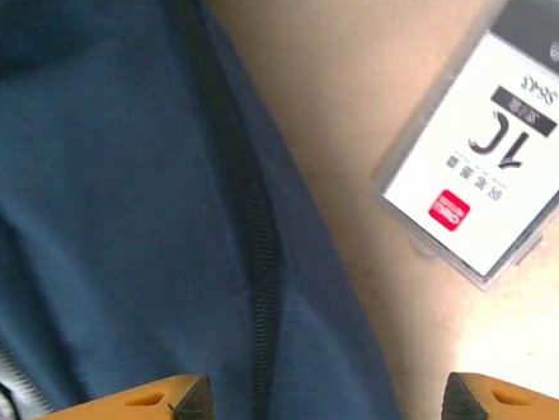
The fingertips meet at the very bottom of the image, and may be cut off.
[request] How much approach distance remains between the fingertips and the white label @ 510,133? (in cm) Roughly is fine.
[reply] 9 cm
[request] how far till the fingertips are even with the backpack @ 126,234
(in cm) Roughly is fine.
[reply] 5 cm
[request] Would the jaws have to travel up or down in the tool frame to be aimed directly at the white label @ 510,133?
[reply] up
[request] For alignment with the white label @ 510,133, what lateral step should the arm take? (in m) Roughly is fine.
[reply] 0.06 m right
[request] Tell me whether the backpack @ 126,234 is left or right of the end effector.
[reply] left
